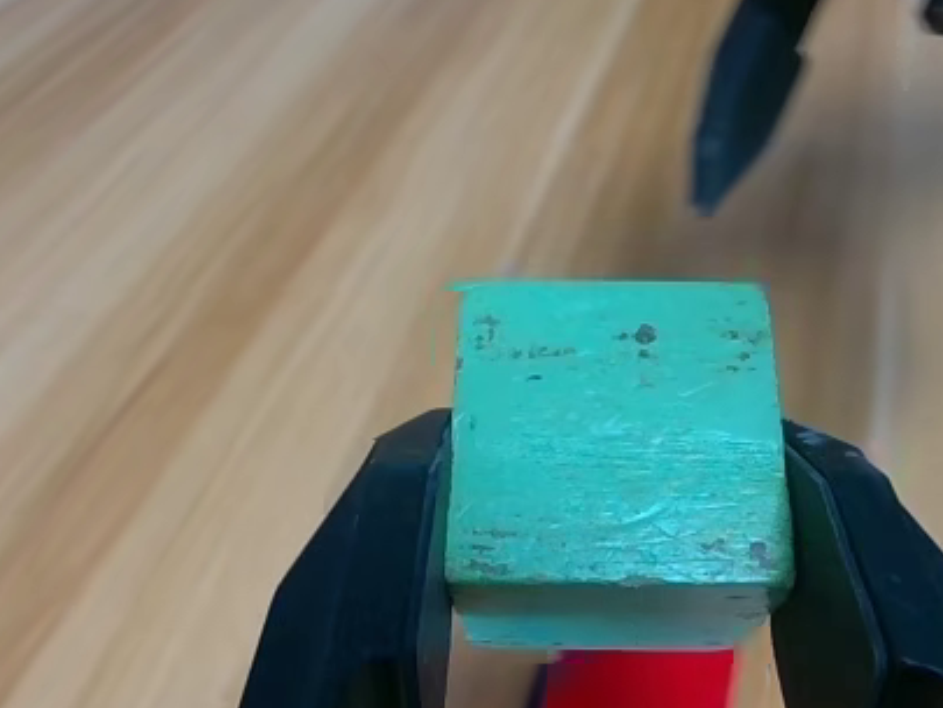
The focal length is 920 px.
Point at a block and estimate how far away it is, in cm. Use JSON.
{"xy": [618, 473], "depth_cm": 10.6}
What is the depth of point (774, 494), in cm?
10.5
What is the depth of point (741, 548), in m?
0.102
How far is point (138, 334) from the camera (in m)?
0.349
